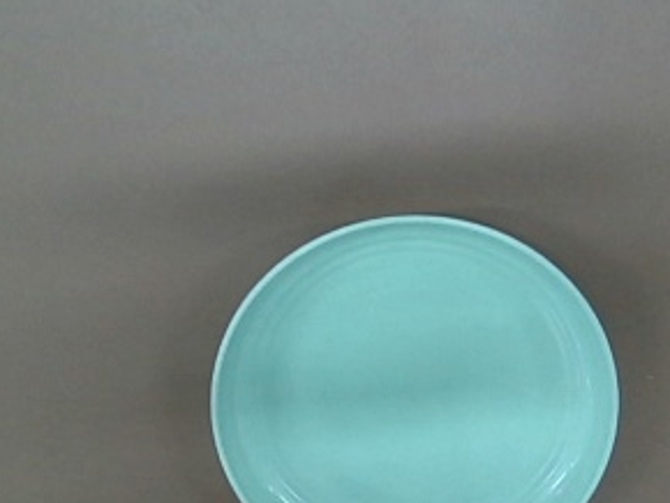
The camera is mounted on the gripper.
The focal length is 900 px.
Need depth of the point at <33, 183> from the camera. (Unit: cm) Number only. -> 44.0
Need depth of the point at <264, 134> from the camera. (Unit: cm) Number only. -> 42.9
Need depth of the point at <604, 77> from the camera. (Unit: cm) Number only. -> 41.3
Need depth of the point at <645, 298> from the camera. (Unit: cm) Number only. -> 43.4
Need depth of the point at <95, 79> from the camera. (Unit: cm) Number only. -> 42.8
